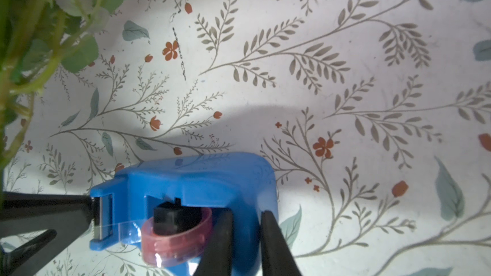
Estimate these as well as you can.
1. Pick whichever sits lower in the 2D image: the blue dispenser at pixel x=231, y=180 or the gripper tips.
the gripper tips
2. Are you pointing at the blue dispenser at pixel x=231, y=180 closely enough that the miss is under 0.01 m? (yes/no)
no
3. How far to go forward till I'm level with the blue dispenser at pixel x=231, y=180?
0.3 in
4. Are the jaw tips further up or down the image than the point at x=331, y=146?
down
